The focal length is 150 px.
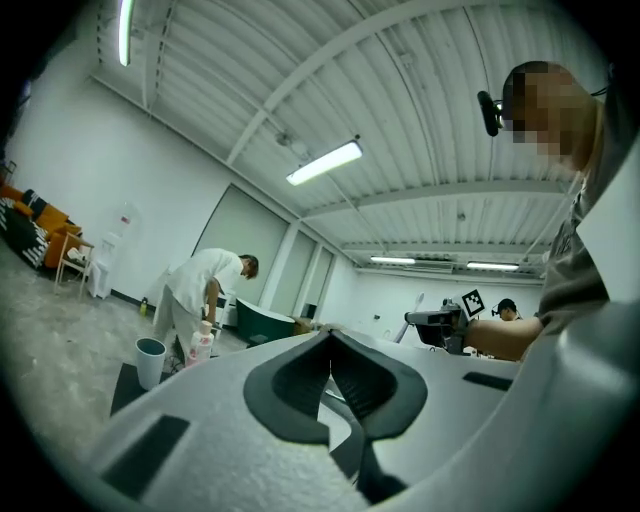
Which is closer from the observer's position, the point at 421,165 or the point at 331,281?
the point at 421,165

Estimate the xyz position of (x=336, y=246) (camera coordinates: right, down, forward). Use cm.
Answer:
(34.1, -27.5, 438.8)

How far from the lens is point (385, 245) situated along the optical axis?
12.108ft

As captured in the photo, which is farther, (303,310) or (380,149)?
(303,310)

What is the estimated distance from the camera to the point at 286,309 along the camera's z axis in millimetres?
3514

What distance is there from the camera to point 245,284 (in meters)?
2.78

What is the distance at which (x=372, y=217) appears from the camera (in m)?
2.91

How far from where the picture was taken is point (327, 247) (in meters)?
4.40

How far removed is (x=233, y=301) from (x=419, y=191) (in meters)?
3.61

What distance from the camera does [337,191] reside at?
2499mm

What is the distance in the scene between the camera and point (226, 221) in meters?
2.47

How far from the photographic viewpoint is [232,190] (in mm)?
2500

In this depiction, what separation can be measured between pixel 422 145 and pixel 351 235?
2.77 metres

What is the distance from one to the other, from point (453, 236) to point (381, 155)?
2252 millimetres

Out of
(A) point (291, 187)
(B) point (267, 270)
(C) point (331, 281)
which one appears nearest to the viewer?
(A) point (291, 187)

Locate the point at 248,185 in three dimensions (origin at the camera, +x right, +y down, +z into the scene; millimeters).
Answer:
(-1520, -1407, 2678)

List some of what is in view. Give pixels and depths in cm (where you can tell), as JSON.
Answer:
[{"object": "teal cup", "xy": [150, 359]}, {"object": "pink bottle", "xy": [199, 344], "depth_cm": 29.1}]

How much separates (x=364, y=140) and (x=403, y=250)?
2.65 m
